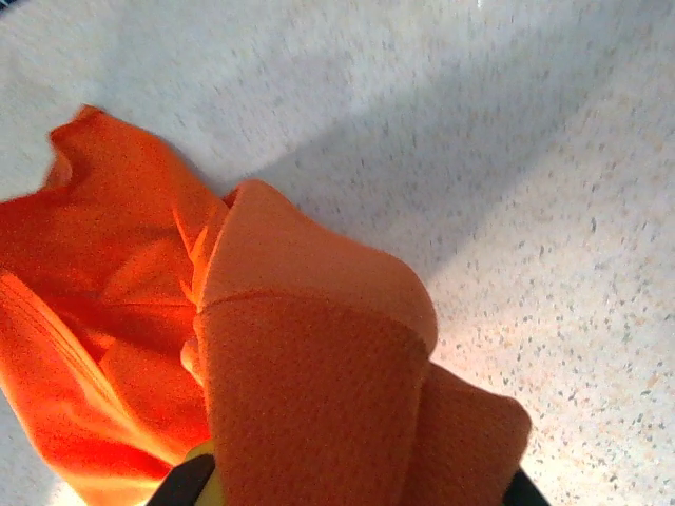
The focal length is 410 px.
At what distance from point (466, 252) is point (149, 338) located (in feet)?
0.76

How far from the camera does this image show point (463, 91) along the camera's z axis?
0.950ft

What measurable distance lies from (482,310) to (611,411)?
0.290 ft

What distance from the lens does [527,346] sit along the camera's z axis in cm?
25.2

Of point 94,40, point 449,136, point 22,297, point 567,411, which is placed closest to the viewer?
point 567,411

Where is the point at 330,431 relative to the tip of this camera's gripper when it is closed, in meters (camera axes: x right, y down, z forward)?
(-0.003, -0.004, -0.021)

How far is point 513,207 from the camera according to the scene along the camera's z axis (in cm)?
26.7

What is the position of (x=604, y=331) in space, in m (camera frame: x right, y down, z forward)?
(0.155, 0.043, 0.238)

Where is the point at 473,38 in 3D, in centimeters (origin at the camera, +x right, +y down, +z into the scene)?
(9.6, -15.6, 29.2)

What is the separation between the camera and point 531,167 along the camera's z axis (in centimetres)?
26.6

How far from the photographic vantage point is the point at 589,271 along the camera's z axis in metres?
0.24

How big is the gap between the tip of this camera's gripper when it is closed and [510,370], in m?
0.19

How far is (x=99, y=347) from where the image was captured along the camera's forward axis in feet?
0.97

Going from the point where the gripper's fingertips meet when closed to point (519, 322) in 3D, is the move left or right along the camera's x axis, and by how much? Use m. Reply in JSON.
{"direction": "right", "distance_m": 0.111}

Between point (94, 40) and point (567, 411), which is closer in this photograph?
point (567, 411)

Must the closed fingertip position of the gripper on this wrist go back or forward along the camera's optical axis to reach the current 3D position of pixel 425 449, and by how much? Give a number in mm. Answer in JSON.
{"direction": "back", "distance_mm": 23}

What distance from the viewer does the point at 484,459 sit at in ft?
0.20

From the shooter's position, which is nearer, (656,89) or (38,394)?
(656,89)

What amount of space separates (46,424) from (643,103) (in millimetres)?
449

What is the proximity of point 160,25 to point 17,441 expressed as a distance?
438 millimetres

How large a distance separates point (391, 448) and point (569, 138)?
25.8cm

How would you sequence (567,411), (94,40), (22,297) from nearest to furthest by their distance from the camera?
1. (567,411)
2. (22,297)
3. (94,40)

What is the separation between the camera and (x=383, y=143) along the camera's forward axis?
1.004ft

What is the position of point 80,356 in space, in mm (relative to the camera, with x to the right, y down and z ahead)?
(-183, 71, 290)

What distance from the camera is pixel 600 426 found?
0.761 ft

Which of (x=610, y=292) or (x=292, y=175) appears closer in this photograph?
(x=610, y=292)

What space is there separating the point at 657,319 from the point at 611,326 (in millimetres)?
23
